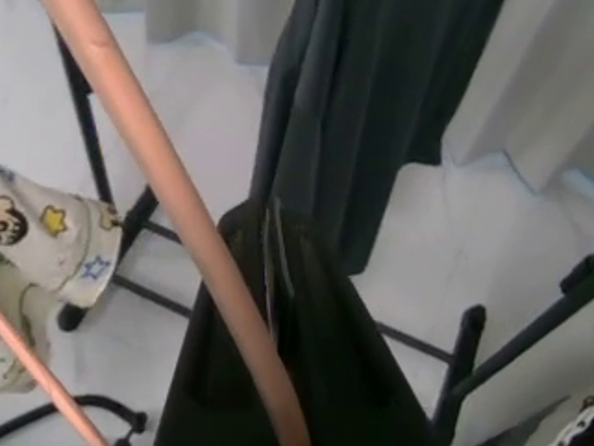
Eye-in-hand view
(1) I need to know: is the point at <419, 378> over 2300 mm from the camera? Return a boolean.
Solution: False
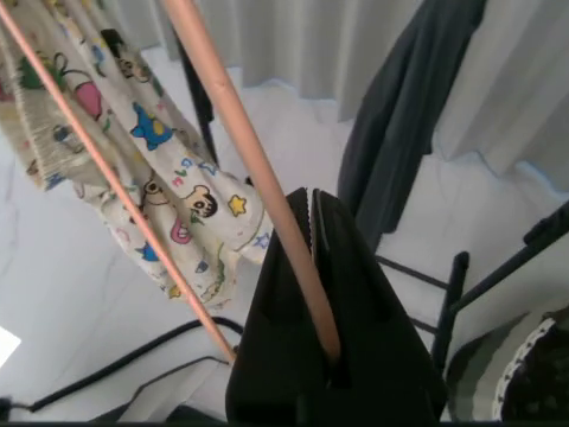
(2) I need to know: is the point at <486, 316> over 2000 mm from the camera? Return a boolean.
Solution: False
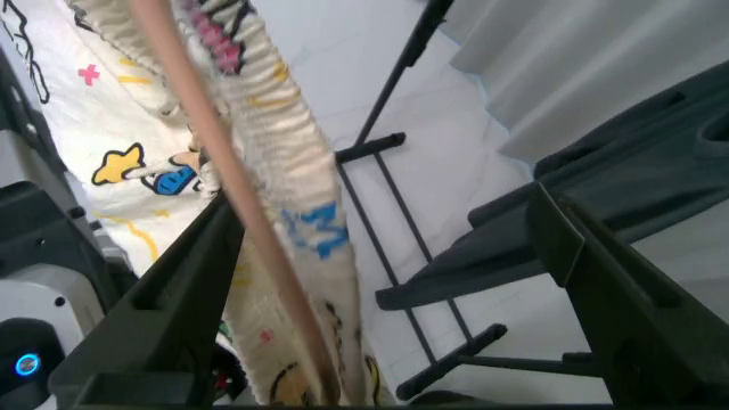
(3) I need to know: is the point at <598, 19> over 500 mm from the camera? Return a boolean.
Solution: True
